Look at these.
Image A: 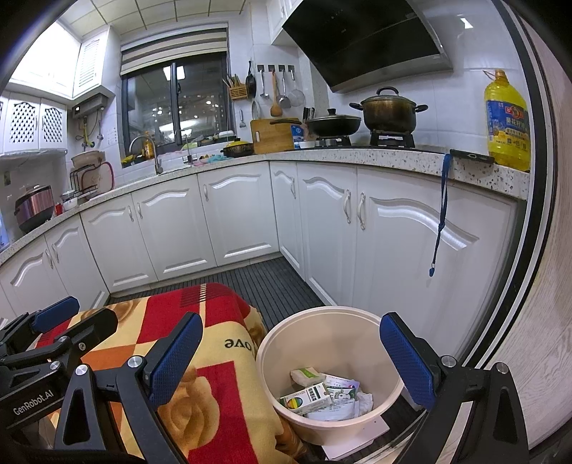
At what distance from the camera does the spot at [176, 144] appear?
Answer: Roughly 1.65 m.
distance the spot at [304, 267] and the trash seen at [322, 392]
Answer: 0.84 m or so.
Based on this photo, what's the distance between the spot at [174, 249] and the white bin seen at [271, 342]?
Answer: It comes to 1.22 m.
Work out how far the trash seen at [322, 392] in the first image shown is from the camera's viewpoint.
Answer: That's 0.40 m.
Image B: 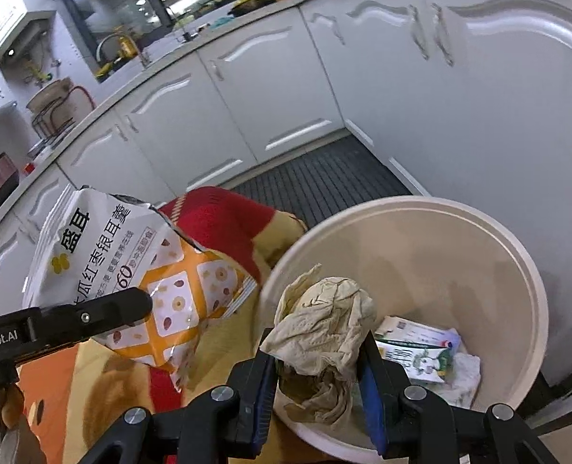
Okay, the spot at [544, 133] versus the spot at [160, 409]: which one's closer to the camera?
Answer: The spot at [160, 409], by the look of it.
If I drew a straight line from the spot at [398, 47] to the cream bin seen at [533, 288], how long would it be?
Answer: Straight line: 0.55 m.
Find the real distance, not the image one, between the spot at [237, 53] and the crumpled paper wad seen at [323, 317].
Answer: approx 1.31 m
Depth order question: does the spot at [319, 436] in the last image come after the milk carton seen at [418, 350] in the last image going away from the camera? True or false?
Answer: False.
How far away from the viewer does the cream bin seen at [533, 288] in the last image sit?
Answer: Its depth is about 0.17 m.
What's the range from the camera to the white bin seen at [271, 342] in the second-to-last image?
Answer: I'd estimate 0.40 m.
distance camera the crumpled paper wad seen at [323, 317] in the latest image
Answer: The crumpled paper wad seen at [323, 317] in the latest image sits about 0.09 m away.
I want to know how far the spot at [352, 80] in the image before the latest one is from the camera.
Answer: It's about 0.97 m away.
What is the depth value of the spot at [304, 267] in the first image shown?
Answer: Around 1.21 m.
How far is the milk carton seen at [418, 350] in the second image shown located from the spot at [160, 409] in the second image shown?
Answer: Roughly 0.32 m.
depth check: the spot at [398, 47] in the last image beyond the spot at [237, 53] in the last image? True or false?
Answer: False.
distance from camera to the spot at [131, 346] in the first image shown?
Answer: Roughly 0.29 m from the viewpoint.
